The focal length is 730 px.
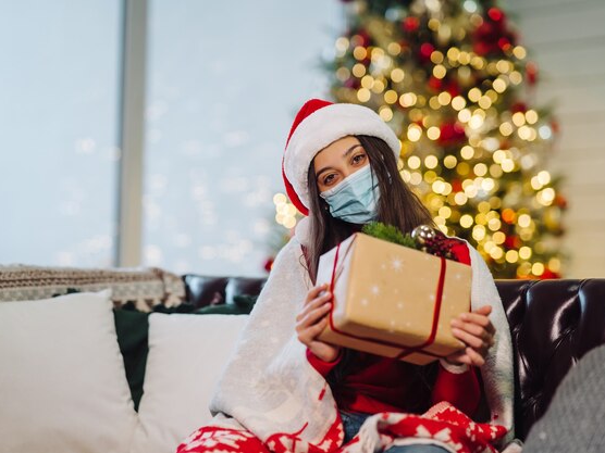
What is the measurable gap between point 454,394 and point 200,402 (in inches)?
34.3

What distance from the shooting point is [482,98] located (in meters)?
4.07

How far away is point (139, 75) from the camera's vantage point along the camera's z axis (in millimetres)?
3780

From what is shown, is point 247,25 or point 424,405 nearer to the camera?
point 424,405

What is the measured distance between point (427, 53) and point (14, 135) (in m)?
2.20

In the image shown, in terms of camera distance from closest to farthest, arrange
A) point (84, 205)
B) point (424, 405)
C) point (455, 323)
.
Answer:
point (455, 323), point (424, 405), point (84, 205)

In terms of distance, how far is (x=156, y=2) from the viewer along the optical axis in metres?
3.97

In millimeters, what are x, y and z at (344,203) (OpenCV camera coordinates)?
(94, -51, 1640)

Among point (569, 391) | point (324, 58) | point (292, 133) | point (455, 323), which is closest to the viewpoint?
point (569, 391)

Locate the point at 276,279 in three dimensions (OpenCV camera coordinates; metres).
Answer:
(-0.06, 0.13, 1.74)

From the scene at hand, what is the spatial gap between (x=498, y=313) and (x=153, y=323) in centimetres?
116

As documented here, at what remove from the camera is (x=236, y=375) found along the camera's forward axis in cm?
165

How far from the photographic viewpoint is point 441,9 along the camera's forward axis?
410cm

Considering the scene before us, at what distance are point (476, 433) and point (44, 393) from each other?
43.8 inches

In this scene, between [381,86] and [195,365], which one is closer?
[195,365]

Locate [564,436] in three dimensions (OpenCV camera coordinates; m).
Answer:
(0.35, 0.28, 0.98)

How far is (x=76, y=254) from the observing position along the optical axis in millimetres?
3470

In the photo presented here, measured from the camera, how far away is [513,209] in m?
4.02

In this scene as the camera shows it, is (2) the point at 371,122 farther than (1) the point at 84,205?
No

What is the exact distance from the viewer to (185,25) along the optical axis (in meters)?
4.14

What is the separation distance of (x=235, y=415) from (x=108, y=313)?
0.76 m

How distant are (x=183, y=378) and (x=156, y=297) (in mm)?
575

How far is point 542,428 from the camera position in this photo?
3.29 ft
